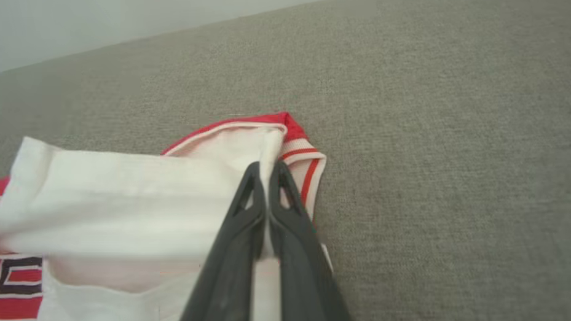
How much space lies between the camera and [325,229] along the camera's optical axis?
0.15 metres

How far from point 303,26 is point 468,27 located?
131 millimetres

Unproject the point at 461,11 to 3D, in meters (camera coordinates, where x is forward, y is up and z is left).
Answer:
(0.237, 0.121, -0.144)

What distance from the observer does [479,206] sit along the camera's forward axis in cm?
13.9

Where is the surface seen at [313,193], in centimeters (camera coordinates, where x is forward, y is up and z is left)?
(15.5, -1.7, -1.4)

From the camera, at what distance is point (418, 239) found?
0.14 meters

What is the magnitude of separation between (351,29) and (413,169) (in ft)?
0.48

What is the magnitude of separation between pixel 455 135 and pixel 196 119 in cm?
16.2

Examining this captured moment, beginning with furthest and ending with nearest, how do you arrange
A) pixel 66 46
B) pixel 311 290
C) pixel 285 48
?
pixel 66 46
pixel 285 48
pixel 311 290

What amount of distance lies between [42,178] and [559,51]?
0.30 metres

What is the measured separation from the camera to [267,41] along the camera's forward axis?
0.861 ft

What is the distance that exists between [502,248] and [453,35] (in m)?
0.16

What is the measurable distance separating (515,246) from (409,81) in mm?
110

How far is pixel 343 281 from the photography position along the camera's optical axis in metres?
0.13

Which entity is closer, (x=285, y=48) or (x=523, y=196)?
(x=523, y=196)

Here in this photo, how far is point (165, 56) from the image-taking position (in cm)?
28.7

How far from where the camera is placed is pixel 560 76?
0.574ft

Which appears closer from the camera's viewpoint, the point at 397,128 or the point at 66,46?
the point at 397,128

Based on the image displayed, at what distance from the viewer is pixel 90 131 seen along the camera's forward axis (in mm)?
227

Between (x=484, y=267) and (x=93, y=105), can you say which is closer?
(x=484, y=267)

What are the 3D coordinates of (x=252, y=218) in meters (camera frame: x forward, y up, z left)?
(0.078, -0.015, 0.008)

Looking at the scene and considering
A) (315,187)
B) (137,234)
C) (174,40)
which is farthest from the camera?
(174,40)

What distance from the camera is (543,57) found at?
18.8 centimetres
